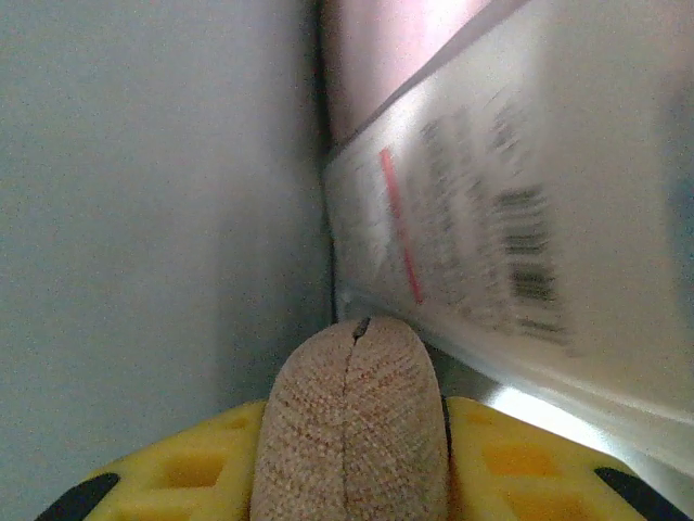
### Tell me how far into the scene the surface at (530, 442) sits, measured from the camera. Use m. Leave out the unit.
0.070

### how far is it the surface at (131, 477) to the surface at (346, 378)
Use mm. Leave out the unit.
36

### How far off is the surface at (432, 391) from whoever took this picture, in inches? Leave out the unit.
3.1

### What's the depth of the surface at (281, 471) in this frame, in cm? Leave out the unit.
6.3

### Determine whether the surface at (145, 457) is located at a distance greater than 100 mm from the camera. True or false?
False.

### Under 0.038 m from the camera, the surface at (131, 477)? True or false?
False.

